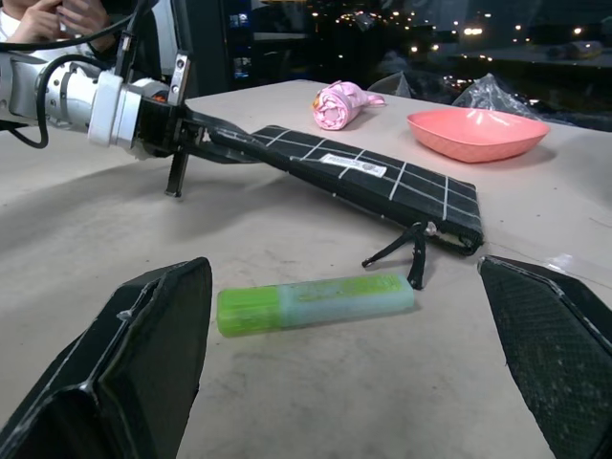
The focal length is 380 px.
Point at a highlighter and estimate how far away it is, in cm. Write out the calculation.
Pixel: (316, 300)
Edges: (216, 314), (412, 290)
Apparent size = √((412 − 216)² + (314 − 290)²) = 197 px
Physical size ≈ 11.3 cm
Depth = focal length × physical size / apparent size = 380 × 11.3 / 197 = 21.8 cm
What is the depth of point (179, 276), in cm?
8.0
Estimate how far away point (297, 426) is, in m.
0.166
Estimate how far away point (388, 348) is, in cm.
20.1
